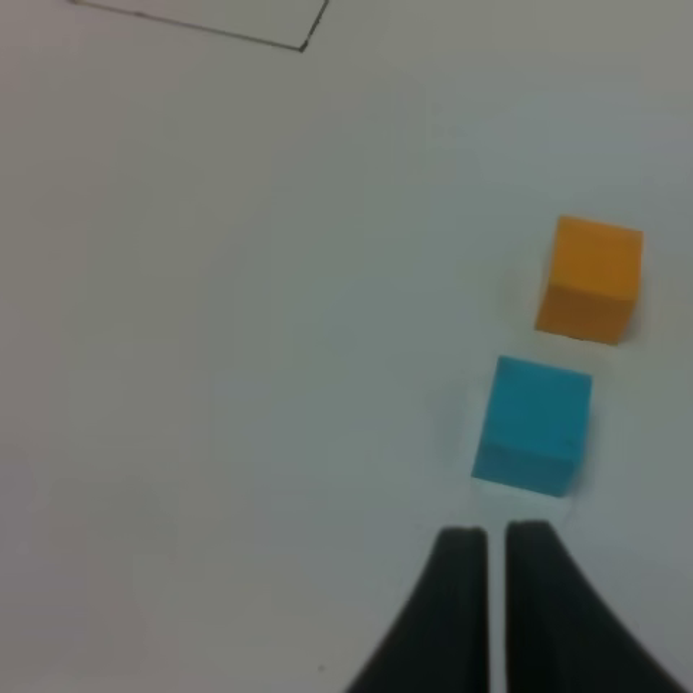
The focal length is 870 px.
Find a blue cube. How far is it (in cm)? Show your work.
Location: (532, 422)
Edges: (522, 488), (550, 365)
Apparent size = √((550 − 522)² + (488 − 365)²) = 126 px
True size ≈ 5.3 cm
Distance = focal length × true size / apparent size = 870 × 5.3 / 126 = 36.6 cm
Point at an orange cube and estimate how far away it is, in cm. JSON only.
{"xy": [589, 279], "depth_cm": 38.4}
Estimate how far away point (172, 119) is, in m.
0.469
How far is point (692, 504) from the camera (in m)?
0.372
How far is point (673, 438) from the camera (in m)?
0.389
